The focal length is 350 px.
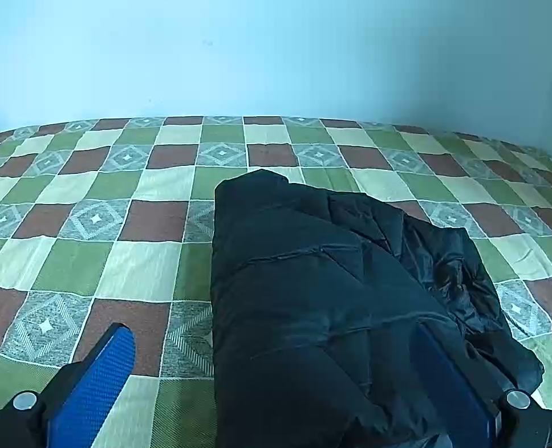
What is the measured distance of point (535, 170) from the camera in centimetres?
78.7

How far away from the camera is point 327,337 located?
268 mm

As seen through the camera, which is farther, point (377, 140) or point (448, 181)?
point (377, 140)

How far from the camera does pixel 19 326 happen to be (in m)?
0.311

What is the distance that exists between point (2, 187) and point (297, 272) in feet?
2.133

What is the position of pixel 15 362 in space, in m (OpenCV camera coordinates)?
(-0.279, 0.146, 0.272)

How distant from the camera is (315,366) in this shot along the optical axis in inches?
9.51

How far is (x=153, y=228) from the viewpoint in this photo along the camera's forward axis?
48.9 centimetres

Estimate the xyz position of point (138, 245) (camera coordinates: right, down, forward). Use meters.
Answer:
(-0.190, 0.029, 0.456)

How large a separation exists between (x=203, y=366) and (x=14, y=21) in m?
1.015

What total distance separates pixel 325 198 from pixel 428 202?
0.281 meters

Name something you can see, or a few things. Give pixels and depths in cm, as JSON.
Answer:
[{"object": "black puffer jacket", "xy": [331, 319], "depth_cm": 28.4}, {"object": "checkered bedspread", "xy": [74, 251], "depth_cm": 43.3}]

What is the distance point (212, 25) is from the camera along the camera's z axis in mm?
747

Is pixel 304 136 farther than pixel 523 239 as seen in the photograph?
Yes

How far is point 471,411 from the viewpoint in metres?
0.076

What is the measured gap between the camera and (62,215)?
0.499 meters

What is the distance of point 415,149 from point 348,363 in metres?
0.676

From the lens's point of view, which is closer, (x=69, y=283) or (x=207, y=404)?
(x=207, y=404)
